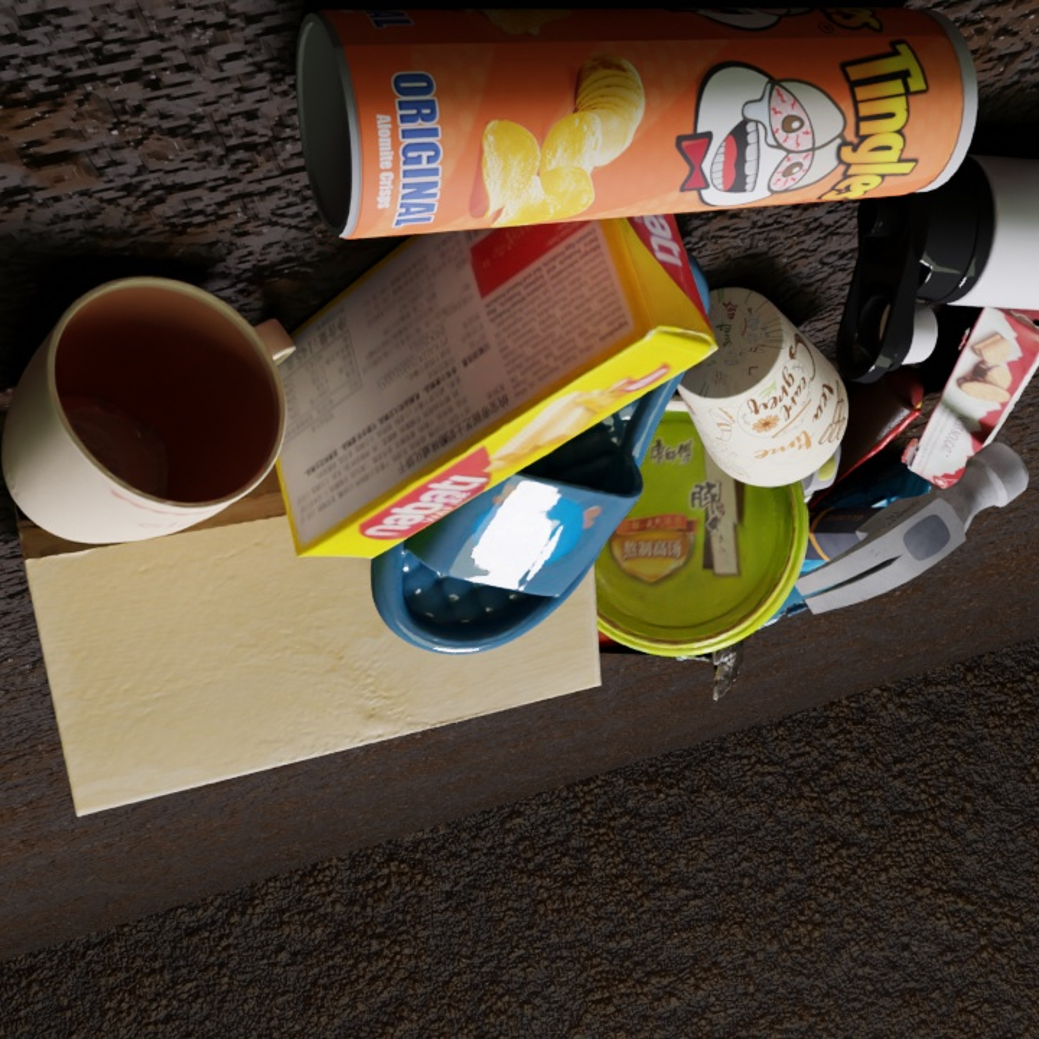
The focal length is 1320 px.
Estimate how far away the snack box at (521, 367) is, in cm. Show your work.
Opposite edges: (276, 468), (677, 228)
Actual size parallel to the image plane ≈ 18.0 cm
Size in the image = √((677 - 276)² + (468 - 228)²) = 467 px
Depth = focal length × actual size / size in the image = 1320 × 18.0 / 467 = 50.9 cm
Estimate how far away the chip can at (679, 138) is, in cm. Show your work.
Opposite edges: (302, 125), (976, 100)
Actual size parallel to the image plane ≈ 21.4 cm
Size in the image = √((976 - 302)² + (125 - 100)²) = 674 px
Depth = focal length × actual size / size in the image = 1320 × 21.4 / 674 = 41.9 cm
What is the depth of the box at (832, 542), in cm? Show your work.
Opposite edges: (766, 625), (923, 479)
Actual size parallel to the image plane ≈ 17.4 cm
Size in the image = √((923 - 766)² + (625 - 479)²) = 214 px
Depth = focal length × actual size / size in the image = 1320 × 17.4 / 214 = 107.3 cm
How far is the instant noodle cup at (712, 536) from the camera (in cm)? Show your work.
Opposite edges: (695, 428), (601, 636)
Actual size parallel to the image plane ≈ 13.4 cm
Size in the image = √((695 - 601)² + (636 - 428)²) = 228 px
Depth = focal length × actual size / size in the image = 1320 × 13.4 / 228 = 77.6 cm
